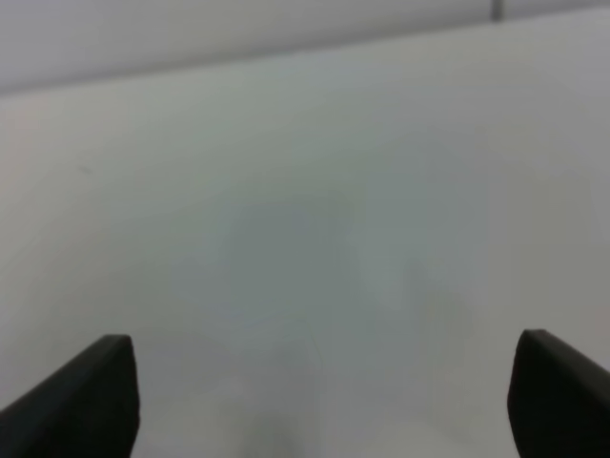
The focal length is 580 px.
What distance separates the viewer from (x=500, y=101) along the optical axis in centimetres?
36.1

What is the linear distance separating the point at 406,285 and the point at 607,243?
9.4 centimetres

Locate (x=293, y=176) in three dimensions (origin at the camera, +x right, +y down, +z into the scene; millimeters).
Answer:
(-7, -31, 363)

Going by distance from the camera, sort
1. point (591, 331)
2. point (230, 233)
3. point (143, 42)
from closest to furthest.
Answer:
point (591, 331) < point (230, 233) < point (143, 42)

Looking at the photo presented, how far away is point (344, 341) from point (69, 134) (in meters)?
0.30

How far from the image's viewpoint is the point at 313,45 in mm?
462

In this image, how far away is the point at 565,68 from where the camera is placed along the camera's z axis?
1.204ft

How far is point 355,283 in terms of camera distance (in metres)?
0.29

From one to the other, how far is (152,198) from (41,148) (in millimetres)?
132

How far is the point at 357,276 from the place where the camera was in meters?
0.30

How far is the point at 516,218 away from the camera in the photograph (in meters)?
0.29

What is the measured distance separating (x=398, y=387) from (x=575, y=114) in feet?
0.64

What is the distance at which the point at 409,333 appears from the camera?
266 mm

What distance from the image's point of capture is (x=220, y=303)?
0.31m

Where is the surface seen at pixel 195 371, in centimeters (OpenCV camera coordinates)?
(-5.3, 7.1, 28.3)

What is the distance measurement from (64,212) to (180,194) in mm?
81

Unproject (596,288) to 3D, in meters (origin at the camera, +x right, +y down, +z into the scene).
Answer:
(0.128, 0.028, 0.257)

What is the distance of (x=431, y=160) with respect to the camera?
34.1 cm

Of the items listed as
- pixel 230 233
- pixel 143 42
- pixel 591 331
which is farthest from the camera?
pixel 143 42

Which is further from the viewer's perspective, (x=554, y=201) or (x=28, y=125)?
(x=28, y=125)

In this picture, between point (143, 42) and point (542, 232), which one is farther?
point (143, 42)

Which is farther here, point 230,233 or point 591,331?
point 230,233

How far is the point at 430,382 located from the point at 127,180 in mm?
249
